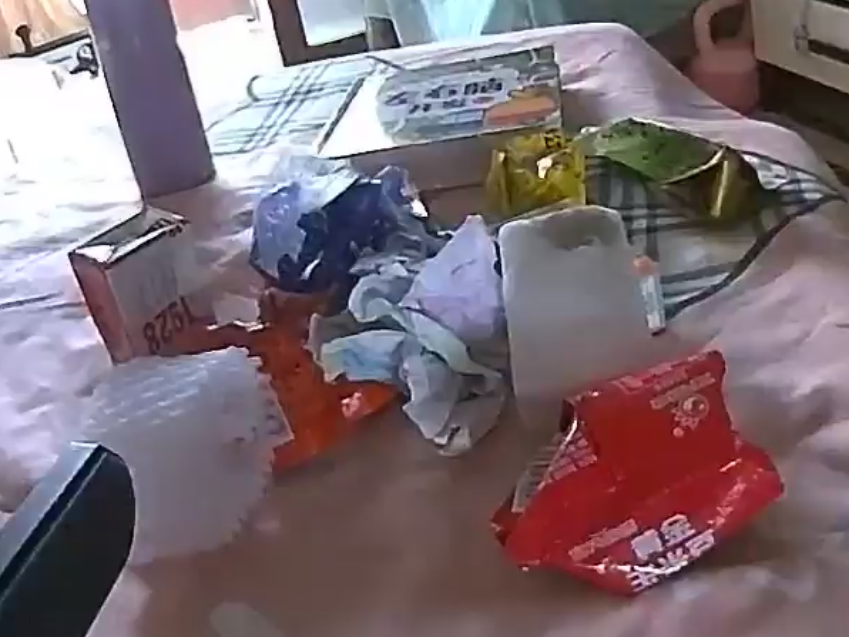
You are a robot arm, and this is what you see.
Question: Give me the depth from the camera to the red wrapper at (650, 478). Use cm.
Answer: 24

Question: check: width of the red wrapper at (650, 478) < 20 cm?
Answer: Yes.

